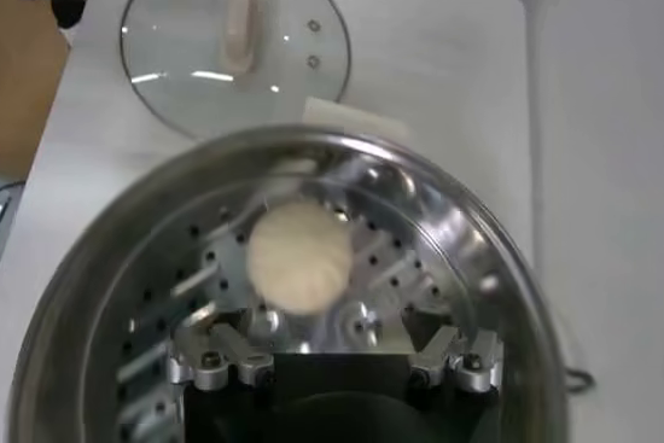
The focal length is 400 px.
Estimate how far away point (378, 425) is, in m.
0.12
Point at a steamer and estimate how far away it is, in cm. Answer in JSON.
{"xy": [500, 289], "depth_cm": 25.0}
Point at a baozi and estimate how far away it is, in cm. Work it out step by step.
Pixel: (297, 255)
Opposite edges: (258, 220), (339, 294)
Span in the image = √((339 - 258)² + (294 - 220)²) = 110 px
Actual span ≈ 7.4 cm
Depth = focal length × actual span / span in the image = 400 × 7.4 / 110 = 26.9 cm
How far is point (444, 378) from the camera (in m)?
0.15
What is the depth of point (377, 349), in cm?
28.4
